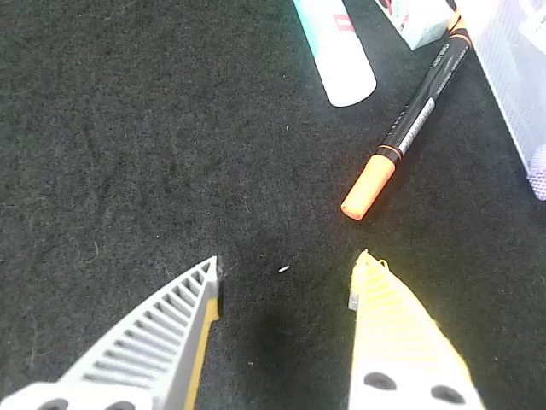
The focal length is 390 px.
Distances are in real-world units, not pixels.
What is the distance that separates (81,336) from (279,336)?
0.077 meters

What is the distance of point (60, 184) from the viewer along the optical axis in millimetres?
172

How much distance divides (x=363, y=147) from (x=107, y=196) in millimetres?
114

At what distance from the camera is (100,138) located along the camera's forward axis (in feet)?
0.584

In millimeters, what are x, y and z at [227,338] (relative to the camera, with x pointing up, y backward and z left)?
(-55, -153, 14)

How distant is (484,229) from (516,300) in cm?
3.0

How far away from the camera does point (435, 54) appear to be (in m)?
0.189

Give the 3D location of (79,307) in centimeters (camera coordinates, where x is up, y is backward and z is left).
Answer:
(-4.3, -15.5, 7.3)

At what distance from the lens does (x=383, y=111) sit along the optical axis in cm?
17.6

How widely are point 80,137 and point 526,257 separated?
19.9cm

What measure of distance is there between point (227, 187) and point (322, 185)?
0.041m

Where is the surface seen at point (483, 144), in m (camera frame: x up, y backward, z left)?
(0.024, -0.172, -0.097)

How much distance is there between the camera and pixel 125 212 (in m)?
0.165

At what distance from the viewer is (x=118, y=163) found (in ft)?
0.573

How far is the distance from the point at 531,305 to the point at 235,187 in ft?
0.419

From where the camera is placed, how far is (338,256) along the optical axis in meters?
0.162

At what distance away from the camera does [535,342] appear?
149 mm

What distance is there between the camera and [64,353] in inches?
5.91
